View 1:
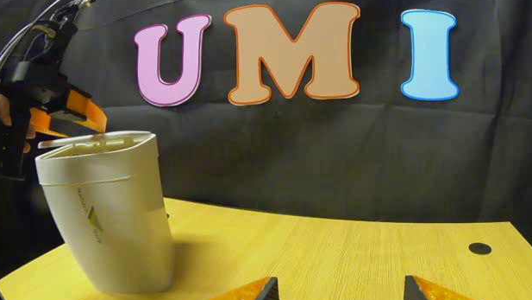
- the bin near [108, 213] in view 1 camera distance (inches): 14.1
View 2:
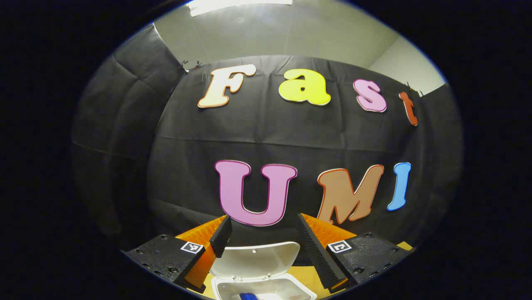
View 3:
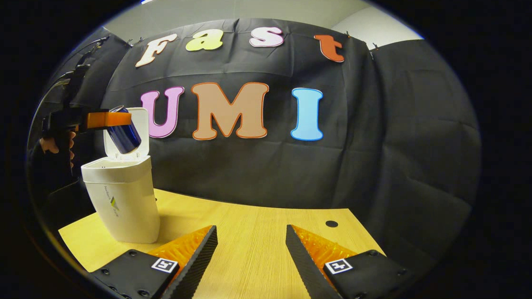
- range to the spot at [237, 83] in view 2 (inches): 21.3
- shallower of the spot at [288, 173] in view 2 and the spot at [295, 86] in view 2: spot at [288, 173] in view 2
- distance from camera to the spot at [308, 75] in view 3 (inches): 26.3
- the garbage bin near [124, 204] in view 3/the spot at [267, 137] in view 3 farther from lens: spot at [267, 137] in view 3
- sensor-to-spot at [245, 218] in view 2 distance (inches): 17.4
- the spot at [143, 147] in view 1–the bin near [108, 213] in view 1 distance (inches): 4.8
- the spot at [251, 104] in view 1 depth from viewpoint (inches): 29.6
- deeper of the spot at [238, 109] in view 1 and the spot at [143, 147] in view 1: spot at [238, 109] in view 1
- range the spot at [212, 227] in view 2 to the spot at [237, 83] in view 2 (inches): 25.1
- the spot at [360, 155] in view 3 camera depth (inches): 27.2
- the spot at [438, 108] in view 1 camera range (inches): 23.6
